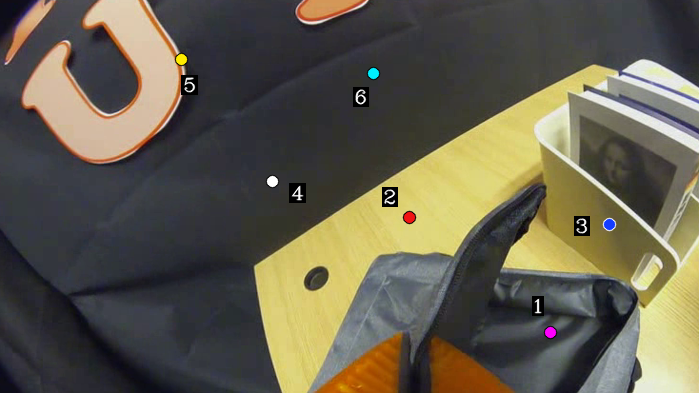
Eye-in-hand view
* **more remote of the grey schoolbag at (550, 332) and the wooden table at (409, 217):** wooden table
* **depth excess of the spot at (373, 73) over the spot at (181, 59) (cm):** 13.3
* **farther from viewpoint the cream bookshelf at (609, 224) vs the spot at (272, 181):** spot at (272, 181)
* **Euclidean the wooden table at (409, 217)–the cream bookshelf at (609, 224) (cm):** 37.7
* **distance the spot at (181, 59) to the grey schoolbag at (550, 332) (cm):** 67.5
